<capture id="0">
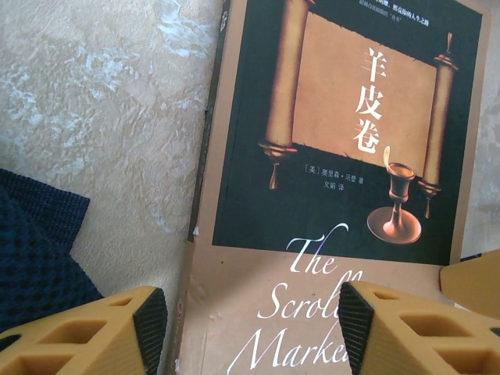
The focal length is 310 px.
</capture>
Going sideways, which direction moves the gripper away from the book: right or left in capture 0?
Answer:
left
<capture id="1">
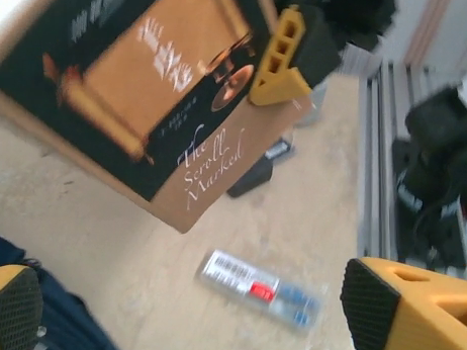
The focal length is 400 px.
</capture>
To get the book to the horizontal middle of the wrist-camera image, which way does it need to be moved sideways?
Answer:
right
